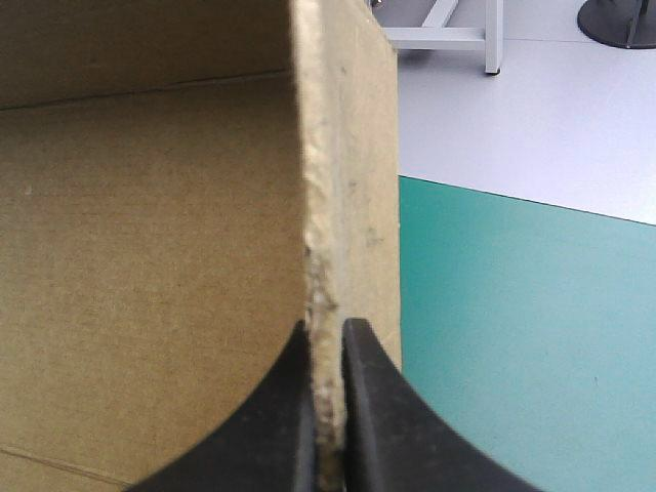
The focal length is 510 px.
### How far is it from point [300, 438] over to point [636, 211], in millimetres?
It comes to 834 mm.

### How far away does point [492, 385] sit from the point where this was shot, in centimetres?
Around 52.6 cm.

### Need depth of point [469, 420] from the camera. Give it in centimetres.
About 51.0 cm from the camera.

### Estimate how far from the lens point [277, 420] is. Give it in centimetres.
7.6 cm from the camera.

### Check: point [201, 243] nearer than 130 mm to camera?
No.

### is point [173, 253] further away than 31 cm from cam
No.

